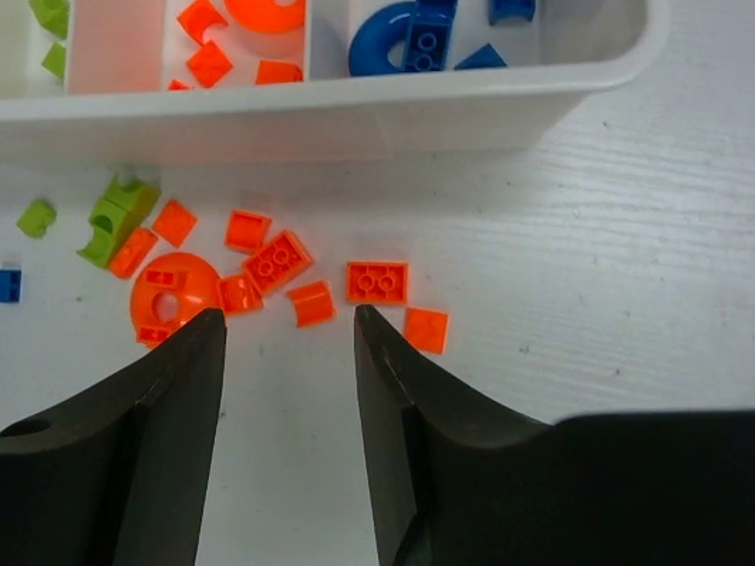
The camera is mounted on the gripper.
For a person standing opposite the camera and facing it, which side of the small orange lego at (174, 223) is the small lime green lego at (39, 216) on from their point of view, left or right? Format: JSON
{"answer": "right"}
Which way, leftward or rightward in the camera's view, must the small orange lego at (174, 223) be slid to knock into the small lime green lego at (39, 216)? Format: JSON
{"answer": "leftward"}
